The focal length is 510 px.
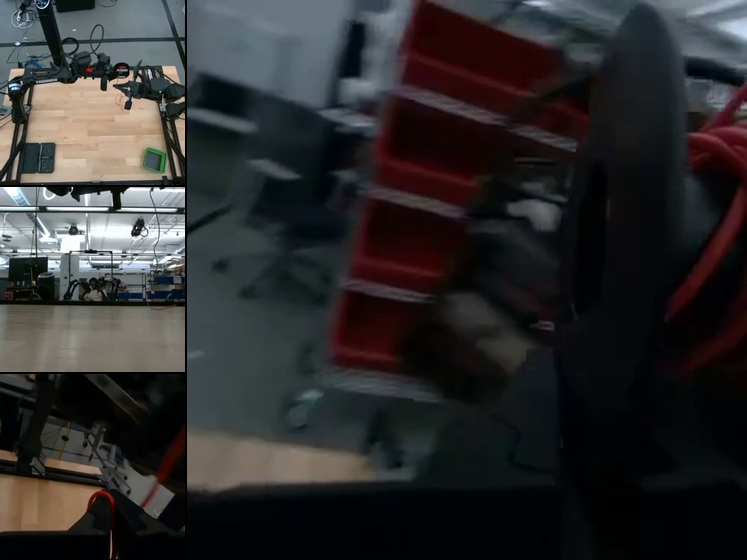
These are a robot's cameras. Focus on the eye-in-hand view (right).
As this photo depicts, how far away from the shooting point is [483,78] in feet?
5.42

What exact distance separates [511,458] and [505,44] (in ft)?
6.13

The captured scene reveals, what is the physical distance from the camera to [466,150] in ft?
5.76

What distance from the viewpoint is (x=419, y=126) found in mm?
1723

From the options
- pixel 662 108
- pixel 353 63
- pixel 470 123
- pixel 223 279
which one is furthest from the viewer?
pixel 353 63

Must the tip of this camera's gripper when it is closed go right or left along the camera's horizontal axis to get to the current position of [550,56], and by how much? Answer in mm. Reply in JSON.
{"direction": "right", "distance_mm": 274}

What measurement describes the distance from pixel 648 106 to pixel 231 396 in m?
2.14

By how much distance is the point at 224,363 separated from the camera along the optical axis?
2.15 metres

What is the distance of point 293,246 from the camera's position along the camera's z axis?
9.641 ft

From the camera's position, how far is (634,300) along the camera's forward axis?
0.07 meters

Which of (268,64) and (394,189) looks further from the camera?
(268,64)

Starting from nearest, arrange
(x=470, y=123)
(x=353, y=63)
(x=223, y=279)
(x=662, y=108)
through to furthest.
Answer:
(x=662, y=108) → (x=470, y=123) → (x=223, y=279) → (x=353, y=63)

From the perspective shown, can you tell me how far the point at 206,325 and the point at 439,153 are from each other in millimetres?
1413

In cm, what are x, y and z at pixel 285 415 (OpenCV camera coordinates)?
(-64.2, 48.8, 186.4)

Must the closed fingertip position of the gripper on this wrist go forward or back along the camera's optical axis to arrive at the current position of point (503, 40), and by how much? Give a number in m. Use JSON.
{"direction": "forward", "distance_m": 1.618}

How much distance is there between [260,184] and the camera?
2.73 metres

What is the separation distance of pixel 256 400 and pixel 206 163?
3.07 meters

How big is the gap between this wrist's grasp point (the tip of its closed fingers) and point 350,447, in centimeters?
183.2

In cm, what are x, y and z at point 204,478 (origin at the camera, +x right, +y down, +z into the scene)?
(-27.8, 21.2, 56.1)

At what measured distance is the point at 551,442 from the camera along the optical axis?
0.07 metres

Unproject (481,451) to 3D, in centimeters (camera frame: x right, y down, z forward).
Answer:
(0.2, 2.2, 6.3)

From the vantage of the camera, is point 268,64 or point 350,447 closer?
point 350,447

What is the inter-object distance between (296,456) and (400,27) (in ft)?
4.67

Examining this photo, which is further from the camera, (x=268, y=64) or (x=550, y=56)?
(x=268, y=64)

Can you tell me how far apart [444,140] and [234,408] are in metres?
1.22

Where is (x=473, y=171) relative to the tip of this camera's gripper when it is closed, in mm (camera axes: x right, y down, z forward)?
(8, -398, 1664)

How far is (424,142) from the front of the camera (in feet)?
5.71
